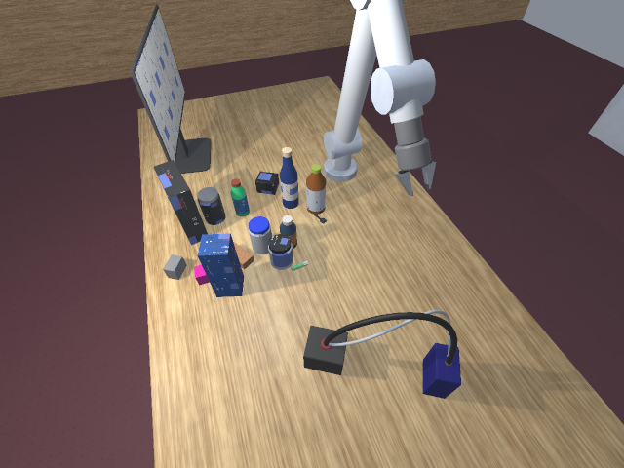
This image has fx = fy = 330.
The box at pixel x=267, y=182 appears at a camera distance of 119.0 centimeters.
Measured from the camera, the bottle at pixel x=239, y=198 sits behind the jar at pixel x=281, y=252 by 14.6 centimeters.
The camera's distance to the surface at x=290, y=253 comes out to 97.2 centimeters.
